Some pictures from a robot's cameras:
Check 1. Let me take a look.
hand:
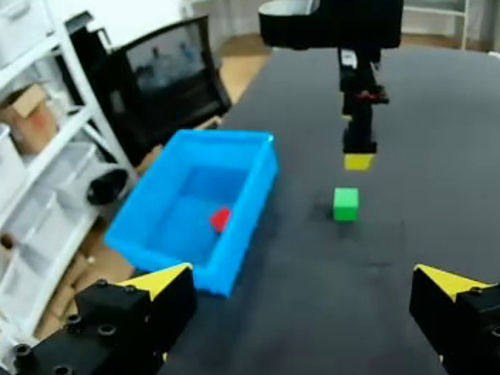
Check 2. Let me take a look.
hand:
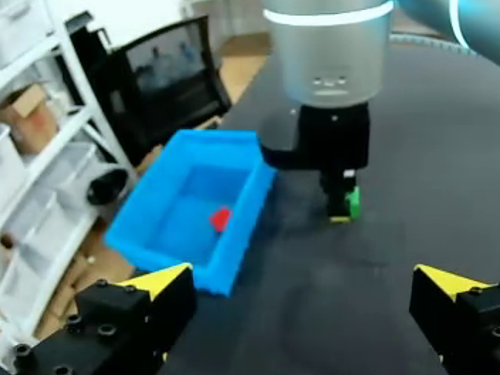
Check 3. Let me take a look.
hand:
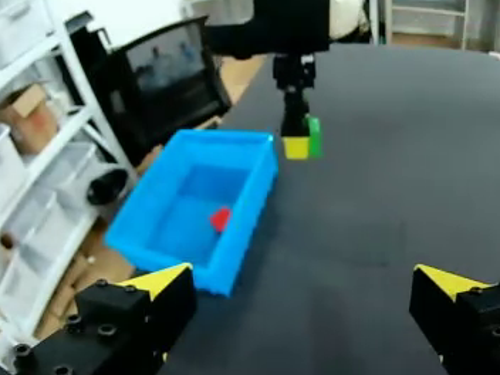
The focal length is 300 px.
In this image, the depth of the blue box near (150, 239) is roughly 428 mm.
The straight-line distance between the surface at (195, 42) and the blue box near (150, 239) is 937 mm.
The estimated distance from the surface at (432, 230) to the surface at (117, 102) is 1277 mm.
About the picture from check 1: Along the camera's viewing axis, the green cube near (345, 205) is 361 mm out.
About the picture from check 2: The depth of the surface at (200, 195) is 473 mm.
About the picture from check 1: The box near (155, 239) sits 428 mm from the camera.
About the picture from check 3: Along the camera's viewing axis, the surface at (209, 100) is 1330 mm out.
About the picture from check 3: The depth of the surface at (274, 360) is 277 mm.
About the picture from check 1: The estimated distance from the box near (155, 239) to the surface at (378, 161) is 361 mm.
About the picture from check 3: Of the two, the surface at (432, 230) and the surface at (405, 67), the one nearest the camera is the surface at (432, 230).
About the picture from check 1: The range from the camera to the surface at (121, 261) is 1353 mm.
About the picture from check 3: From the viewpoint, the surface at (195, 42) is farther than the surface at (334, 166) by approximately 644 mm.
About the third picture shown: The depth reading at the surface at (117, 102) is 1205 mm.
